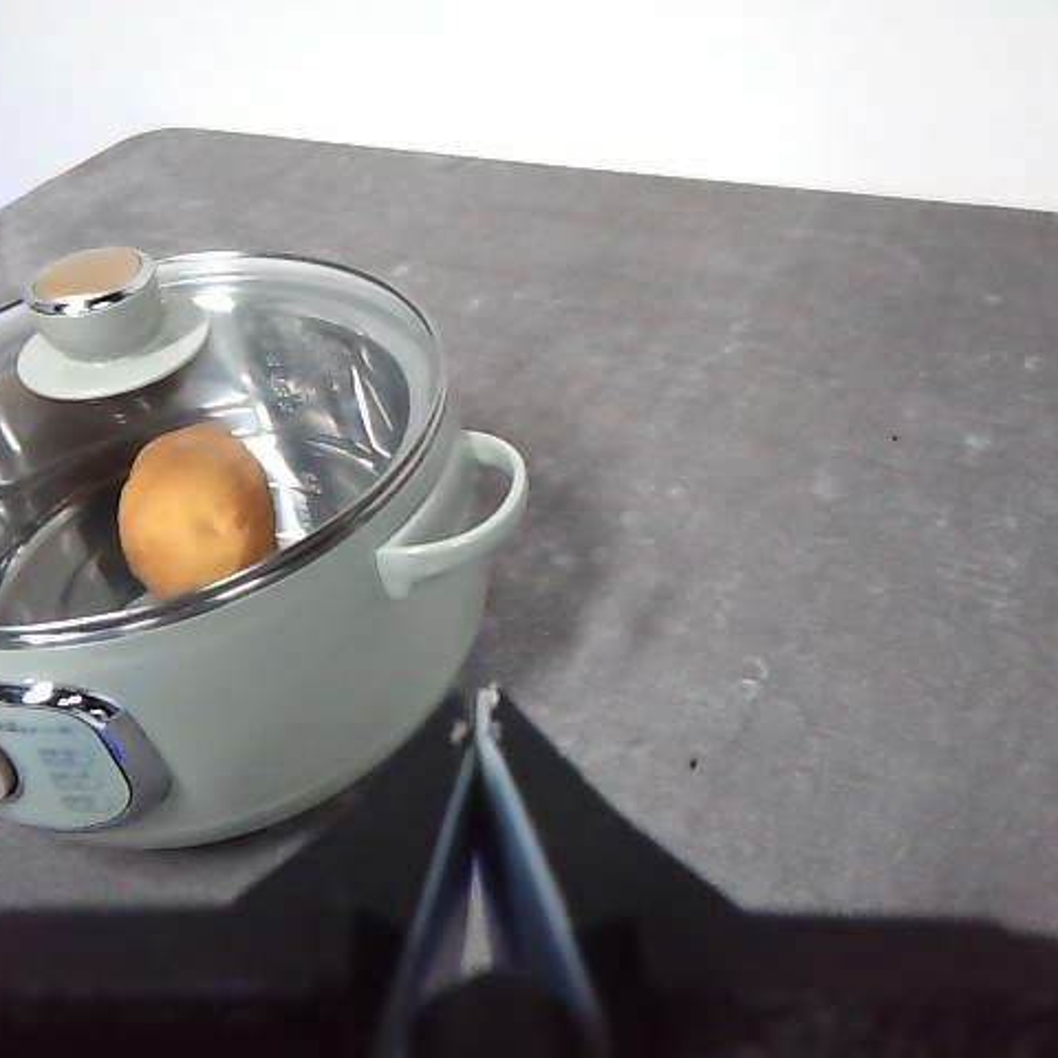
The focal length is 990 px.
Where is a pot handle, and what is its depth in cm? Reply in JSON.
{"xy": [404, 563], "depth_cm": 33.5}
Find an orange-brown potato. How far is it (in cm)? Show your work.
Pixel: (192, 505)
Endpoints: (119, 530), (266, 482)
Size in the image = sqrt((266 - 119)^2 + (530 - 482)^2) = 155 px
Physical size ≈ 6.1 cm
Depth = focal length * physical size / size in the image = 990 * 6.1 / 155 = 39.0 cm
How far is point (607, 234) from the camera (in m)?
0.743
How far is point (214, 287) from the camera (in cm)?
44.9
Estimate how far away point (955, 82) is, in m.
0.673
